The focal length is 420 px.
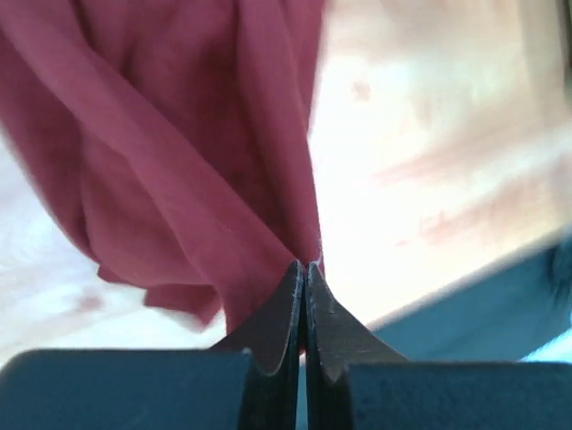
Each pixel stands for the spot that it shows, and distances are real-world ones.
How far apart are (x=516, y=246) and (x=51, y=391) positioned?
46.1 cm

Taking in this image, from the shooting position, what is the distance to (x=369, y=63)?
1.123 ft

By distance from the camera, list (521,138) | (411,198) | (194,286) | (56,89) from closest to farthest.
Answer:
(56,89), (194,286), (411,198), (521,138)

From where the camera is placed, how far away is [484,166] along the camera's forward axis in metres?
0.391

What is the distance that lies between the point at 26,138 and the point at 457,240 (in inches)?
14.05

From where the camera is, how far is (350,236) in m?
0.359

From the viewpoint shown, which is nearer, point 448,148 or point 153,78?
point 153,78

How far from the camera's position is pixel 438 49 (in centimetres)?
35.9

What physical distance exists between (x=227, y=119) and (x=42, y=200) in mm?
135

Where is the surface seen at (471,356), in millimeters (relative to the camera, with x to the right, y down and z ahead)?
(187, 142, 412)

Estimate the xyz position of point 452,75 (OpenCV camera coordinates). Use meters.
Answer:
(0.148, -0.124, 0.367)

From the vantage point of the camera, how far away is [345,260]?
36.1 centimetres

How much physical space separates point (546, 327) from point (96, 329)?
17.32 inches

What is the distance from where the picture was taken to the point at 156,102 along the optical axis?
0.286 meters

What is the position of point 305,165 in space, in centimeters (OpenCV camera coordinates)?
(1.4, -3.5, 30.1)

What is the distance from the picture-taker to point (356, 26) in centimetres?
33.4

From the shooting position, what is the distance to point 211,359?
3.3cm

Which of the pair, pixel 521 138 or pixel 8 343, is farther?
pixel 521 138

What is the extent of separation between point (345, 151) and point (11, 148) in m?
0.236

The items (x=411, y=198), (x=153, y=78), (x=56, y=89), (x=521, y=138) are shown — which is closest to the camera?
(x=56, y=89)

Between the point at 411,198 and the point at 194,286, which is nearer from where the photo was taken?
the point at 194,286

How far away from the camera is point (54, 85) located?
0.843 feet

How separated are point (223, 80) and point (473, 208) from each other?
0.844ft
